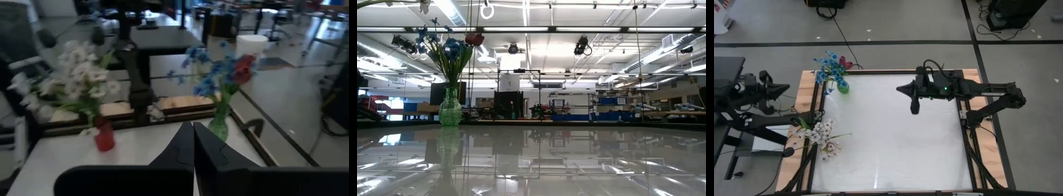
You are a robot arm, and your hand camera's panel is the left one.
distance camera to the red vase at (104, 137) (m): 0.55
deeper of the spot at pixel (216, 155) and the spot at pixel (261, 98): spot at pixel (261, 98)
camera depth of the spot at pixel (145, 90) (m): 0.63
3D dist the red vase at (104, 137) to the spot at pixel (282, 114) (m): 2.18
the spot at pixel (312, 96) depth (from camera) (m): 2.45
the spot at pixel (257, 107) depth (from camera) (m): 2.24
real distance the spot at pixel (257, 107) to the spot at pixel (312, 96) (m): 0.91
